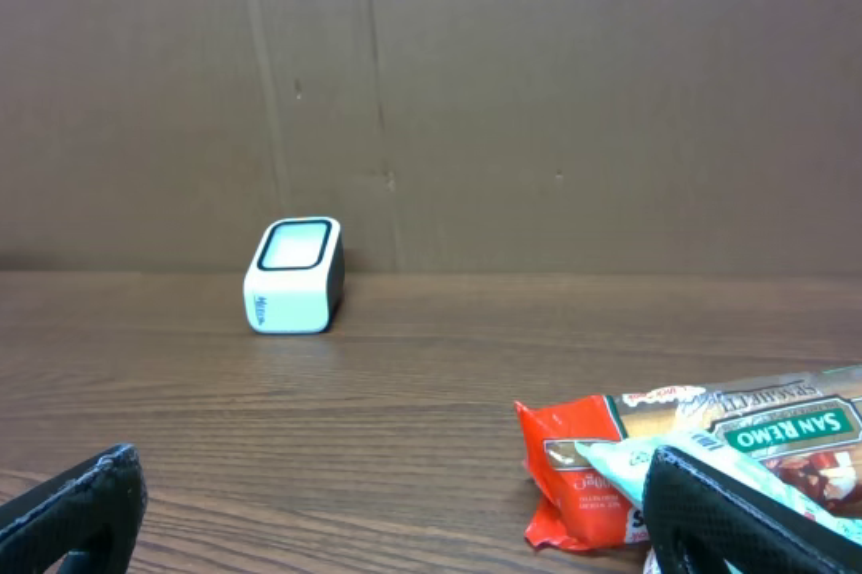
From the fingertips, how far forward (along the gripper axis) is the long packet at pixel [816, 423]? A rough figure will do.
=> 16cm
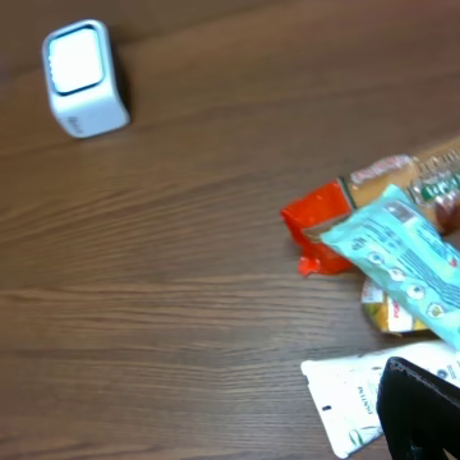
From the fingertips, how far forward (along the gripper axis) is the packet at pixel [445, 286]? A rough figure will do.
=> 19cm
